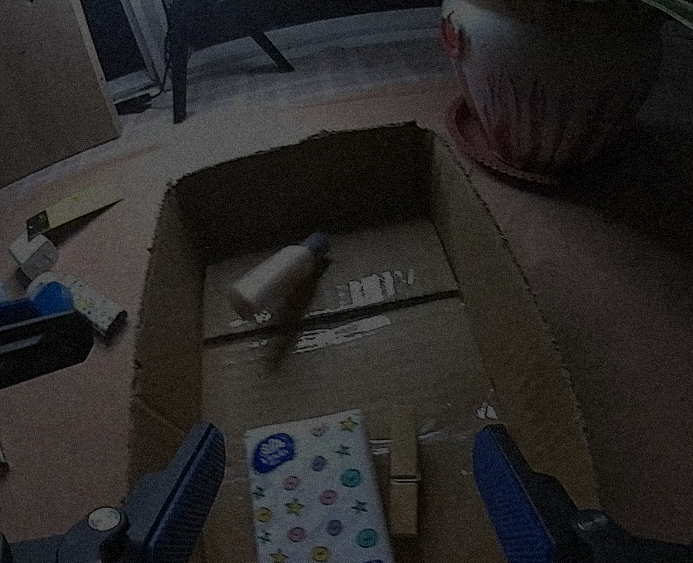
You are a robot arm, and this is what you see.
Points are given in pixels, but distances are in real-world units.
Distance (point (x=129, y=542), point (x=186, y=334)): 18.8 centimeters.
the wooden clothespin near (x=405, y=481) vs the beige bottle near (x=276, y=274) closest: The wooden clothespin.
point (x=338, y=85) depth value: 45.4 centimeters.
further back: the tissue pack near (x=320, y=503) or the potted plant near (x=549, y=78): The potted plant.
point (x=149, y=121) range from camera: 47.7 centimeters.
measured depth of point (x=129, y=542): 6.4 centimeters.
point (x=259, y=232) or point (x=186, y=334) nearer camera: Point (x=186, y=334).
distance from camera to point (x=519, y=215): 29.6 centimeters.
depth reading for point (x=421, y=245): 28.0 centimeters.
